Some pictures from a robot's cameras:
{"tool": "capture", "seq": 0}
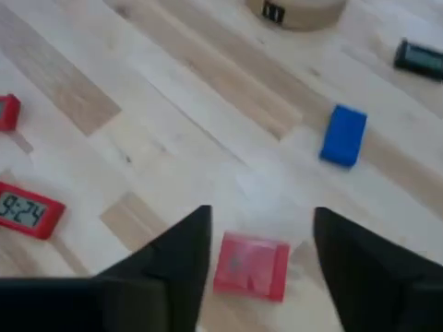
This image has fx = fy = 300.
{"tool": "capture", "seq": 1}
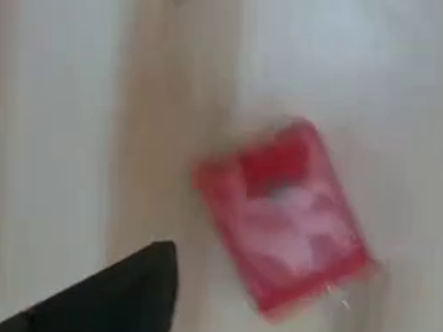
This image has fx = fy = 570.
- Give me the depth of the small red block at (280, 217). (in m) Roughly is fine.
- 0.19 m
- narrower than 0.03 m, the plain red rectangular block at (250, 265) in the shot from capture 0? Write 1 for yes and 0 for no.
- 0
